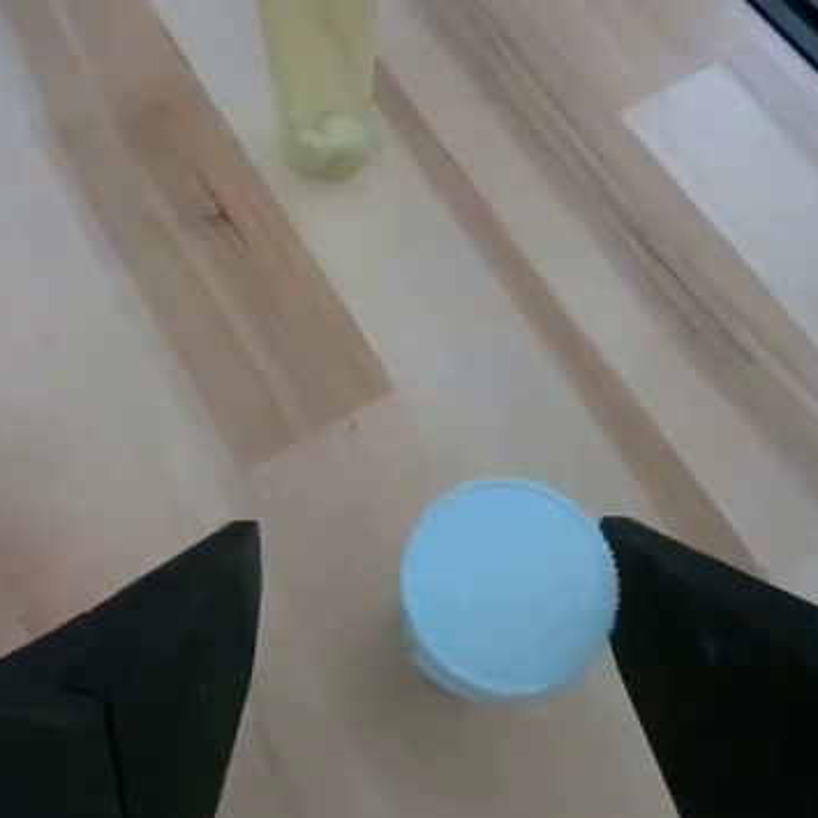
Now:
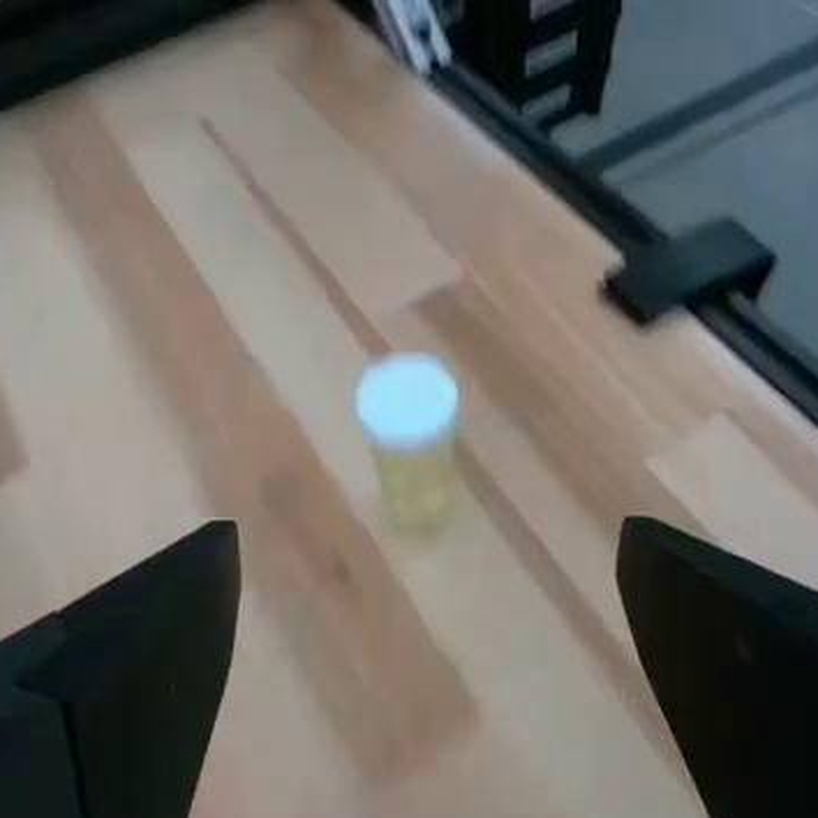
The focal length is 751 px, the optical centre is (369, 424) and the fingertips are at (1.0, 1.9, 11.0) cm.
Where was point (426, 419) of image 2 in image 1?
out of view
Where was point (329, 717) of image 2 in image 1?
[193, 381]
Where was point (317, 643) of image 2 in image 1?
[183, 297]
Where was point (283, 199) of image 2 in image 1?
out of view
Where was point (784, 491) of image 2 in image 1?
[786, 157]
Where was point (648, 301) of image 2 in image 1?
out of view
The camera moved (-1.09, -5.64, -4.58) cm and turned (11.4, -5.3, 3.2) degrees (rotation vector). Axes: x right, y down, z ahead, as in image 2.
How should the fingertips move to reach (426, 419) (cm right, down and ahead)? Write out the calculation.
In image 1: out of view, so can't triangulate
Depth ≈ 18.6 cm
Right of the camera = (x - centre x) × depth / focal length = (426 - 369) × 18.6 / 751 = 1.4 cm
Down from the camera = (y - centre y) × depth / focal length = (419 - 424) × 18.6 / 751 = -0.1 cm
Offset = (right, down, depth) - fingertips = (1.4, -0.1, 18.6) - (1.0, 1.9, 11.0) = (0.4, -2.0, 7.6) cm
Is that point where the fingertips would close? no
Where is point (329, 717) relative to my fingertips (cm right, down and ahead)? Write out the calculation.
In image 1: (193, 381)
Lens distortion: small
With the camera's turn undone = (193, 381) rotated by (-11.4, 5.3, -3.2) degrees = (266, 539)
Disparity in y = 539 - 717 = -178 px
Pixels from centre = 539 - 424 = 115 px
Depth = (focal length × move down - pixels from centre × move ahead) / disparity = (751 × (-5.64) - 115 × (-4.58)) / (-178) = (-4235.64 - (-526.7)) / (-178) = -3708.94 / (-178) = 20.8 cm
Right of the camera = (x - centre x) × depth / focal length = (329 - 369) × 20.8 / 751 = -1.1 cm
Down from the camera = (y - centre y) × depth / focal length = (717 - 424) × 20.8 / 751 = 8.1 cm
Offset = (right, down, depth) - fingertips = (-1.1, 8.1, 20.8) - (1.0, 1.9, 11.0) = (-2.1, 6.2, 9.8) cm
Is that point where the fingertips would close? no
